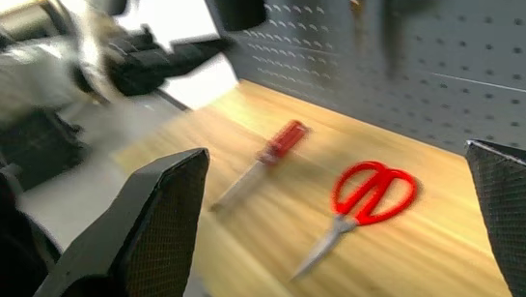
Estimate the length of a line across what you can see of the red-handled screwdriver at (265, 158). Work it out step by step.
True size ≈ 16.8 cm
Endpoints: (215, 209), (301, 123)
Size in the image = √((301 − 215)² + (209 − 123)²) = 122 px
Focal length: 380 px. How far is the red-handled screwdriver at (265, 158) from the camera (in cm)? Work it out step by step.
Depth = focal length × true size ÷ size in the image = 380 × 16.8 ÷ 122 = 52.3 cm
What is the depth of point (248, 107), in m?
0.678
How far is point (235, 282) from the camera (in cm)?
37.8
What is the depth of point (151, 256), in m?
0.068
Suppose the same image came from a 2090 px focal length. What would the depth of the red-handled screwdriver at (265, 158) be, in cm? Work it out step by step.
Depth = focal length × true size ÷ size in the image = 2090 × 16.8 ÷ 122 = 287.8 cm
